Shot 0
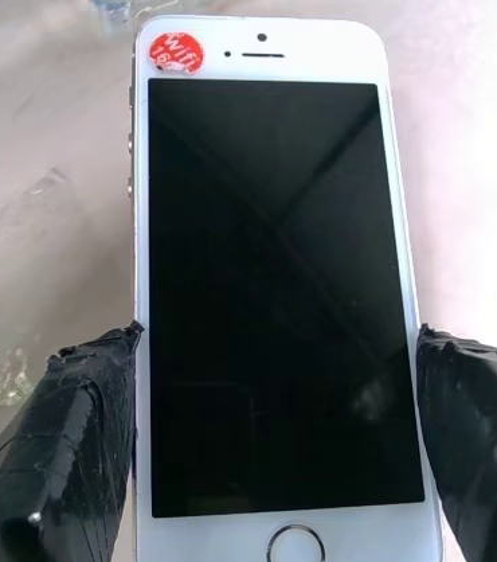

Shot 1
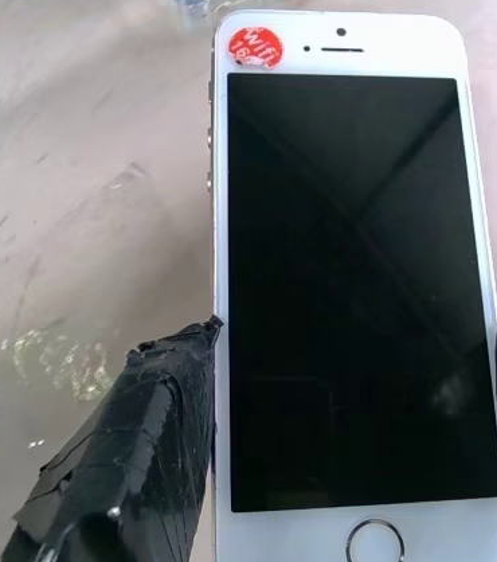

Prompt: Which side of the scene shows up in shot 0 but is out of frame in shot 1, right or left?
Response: right

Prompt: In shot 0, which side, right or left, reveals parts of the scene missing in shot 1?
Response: right

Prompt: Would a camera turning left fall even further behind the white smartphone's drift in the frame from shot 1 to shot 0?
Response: no

